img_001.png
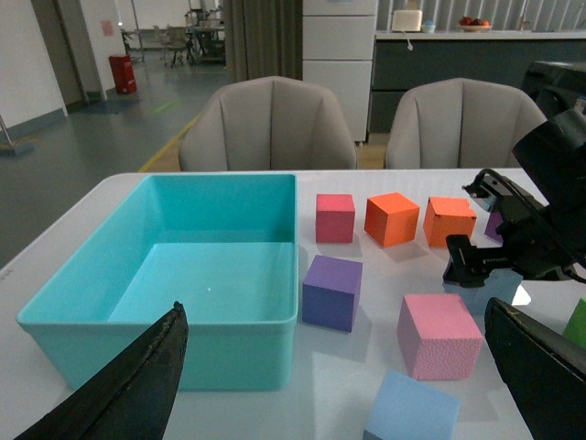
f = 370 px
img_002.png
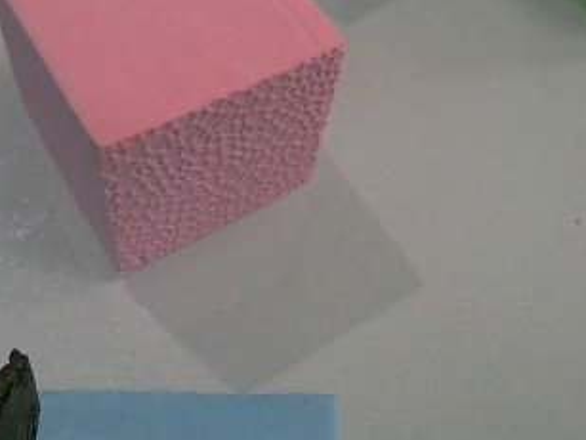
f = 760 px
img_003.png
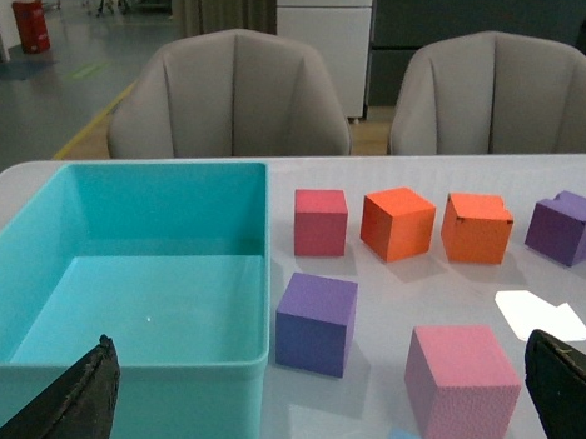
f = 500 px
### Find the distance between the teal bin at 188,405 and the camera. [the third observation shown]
About 31.0 cm.

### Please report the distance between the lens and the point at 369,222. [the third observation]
About 59.1 cm.

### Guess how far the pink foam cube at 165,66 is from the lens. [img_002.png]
About 15.4 cm.

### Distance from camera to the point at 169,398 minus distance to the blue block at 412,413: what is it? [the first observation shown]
About -18.6 cm.

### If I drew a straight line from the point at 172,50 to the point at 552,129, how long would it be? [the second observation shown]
About 13.9 cm.

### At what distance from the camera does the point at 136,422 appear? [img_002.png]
About 12.1 cm.

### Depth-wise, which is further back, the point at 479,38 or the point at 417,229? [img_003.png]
The point at 479,38.

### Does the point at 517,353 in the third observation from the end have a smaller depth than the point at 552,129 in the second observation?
Yes.

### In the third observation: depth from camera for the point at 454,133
About 103.6 cm.

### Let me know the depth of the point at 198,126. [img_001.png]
About 95.5 cm.

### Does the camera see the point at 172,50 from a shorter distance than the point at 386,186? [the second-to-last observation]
Yes.

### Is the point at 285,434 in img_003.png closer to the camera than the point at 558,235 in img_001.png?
No.

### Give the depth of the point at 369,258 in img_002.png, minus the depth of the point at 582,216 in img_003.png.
-34.8 cm.

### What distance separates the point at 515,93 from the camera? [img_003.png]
About 103.9 cm.

